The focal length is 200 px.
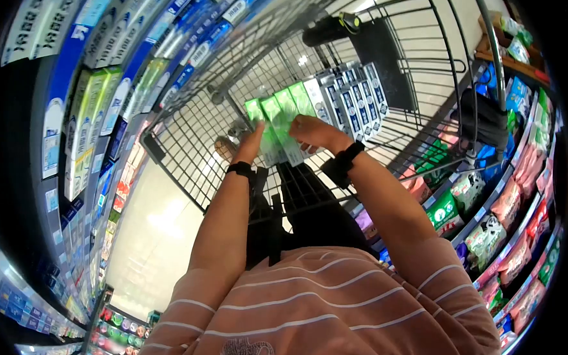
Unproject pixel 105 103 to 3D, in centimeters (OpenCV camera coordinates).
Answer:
(-40.7, -17.6, 29.3)

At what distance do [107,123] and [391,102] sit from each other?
2.607 feet

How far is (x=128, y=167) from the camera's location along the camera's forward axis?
0.792 meters

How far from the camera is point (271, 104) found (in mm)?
529

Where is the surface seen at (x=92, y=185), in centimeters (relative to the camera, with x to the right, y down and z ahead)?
(-62.8, 2.5, 42.5)

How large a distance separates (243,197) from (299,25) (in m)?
0.570

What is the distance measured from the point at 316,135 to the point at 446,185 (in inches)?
41.27

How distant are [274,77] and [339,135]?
1.208 feet

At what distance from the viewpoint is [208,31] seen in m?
0.572

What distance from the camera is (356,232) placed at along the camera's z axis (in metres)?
0.546

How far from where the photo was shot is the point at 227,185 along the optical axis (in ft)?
1.297

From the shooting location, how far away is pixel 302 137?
1.330ft

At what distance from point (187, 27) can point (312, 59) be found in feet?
1.375

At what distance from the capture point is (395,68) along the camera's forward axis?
402 millimetres

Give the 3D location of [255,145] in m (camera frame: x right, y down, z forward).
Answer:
(-0.072, -0.081, 0.489)

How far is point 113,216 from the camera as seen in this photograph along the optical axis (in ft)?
3.308

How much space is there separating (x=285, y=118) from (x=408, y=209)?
1.342ft

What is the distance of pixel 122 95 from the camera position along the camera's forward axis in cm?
33.8
